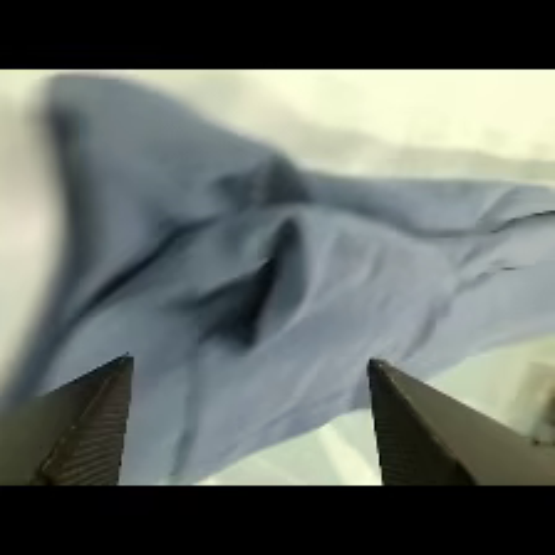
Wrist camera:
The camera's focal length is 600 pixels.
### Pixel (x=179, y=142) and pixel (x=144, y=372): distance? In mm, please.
~102 millimeters

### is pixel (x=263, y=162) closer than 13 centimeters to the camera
no

